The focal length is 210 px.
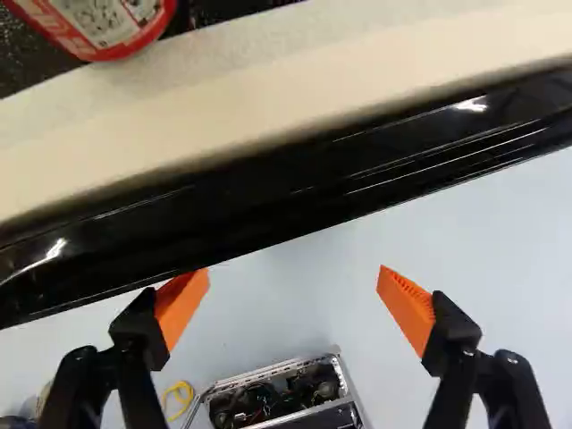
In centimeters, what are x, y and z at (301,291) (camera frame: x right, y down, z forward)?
(2.7, 27.7, 87.6)

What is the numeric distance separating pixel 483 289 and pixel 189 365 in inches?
50.44

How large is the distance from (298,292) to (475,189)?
898 mm

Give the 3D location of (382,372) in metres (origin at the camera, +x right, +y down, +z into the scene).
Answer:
(0.363, 0.618, 0.889)

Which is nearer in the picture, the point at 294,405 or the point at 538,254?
the point at 294,405

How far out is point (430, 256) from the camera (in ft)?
3.05

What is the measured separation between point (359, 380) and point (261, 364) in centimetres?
41.2

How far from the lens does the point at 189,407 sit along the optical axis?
33.65 inches

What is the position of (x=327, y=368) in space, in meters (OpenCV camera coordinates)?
(0.122, 0.545, 0.807)

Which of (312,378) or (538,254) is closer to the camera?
(312,378)

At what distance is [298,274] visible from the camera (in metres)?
0.88

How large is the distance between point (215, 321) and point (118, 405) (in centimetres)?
46.9

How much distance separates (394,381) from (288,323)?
51.2 centimetres

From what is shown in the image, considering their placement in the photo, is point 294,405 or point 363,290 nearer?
point 294,405

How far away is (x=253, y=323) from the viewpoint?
0.86 metres

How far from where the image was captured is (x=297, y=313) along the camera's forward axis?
875 millimetres

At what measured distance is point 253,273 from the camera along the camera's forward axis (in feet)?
2.77

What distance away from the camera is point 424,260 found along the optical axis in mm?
927

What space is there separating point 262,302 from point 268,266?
0.14 metres

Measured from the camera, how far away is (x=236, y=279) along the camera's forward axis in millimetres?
841

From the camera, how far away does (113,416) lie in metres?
0.79
